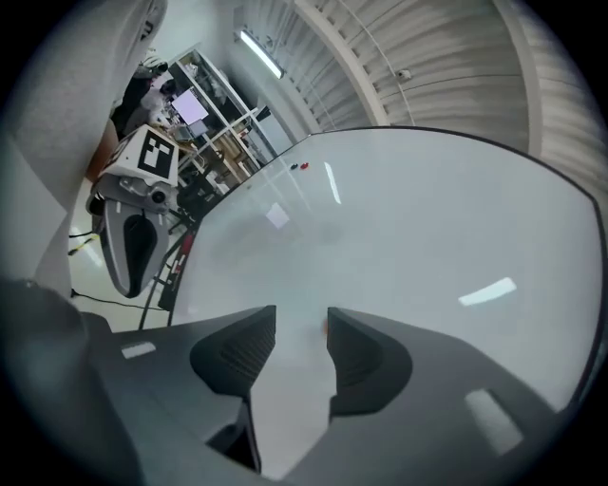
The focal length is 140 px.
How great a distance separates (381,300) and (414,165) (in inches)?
10.54

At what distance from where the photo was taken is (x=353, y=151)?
0.375 m

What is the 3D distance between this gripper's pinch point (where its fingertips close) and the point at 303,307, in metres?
0.070

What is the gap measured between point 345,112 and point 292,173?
7.160ft

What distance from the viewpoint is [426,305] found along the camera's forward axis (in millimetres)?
106

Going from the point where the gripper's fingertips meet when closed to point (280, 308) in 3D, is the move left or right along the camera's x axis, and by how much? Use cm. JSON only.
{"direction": "left", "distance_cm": 2.4}

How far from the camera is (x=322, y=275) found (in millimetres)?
184

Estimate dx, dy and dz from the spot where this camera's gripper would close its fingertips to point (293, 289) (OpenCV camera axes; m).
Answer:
(-0.007, 0.015, 0.086)

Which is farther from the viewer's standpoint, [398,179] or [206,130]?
[206,130]

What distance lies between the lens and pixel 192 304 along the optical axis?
286 millimetres

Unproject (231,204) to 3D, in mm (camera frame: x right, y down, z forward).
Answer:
(-341, -168, 627)

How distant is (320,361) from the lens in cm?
12.0

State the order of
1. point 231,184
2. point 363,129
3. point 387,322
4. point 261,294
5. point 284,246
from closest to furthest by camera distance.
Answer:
point 387,322 < point 261,294 < point 284,246 < point 363,129 < point 231,184

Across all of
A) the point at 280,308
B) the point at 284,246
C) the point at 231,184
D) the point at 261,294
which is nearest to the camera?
the point at 280,308

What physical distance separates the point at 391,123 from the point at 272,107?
2.422 metres

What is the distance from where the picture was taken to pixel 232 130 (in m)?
1.929

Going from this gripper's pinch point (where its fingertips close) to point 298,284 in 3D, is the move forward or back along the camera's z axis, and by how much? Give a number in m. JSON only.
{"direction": "forward", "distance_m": 0.087}

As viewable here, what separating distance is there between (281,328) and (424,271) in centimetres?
17.9

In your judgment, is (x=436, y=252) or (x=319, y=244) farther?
(x=319, y=244)

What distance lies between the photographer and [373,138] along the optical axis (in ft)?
1.251

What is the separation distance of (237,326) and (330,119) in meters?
2.971

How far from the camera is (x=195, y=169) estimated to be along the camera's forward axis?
1.974m

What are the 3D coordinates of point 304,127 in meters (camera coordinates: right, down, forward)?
(0.023, -2.336, 2.535)

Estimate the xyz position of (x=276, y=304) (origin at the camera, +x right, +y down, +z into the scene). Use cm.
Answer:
(-3.7, 9.0, 18.8)

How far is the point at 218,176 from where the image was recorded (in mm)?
2240

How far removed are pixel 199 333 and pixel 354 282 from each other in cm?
15.4

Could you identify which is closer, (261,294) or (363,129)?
(261,294)
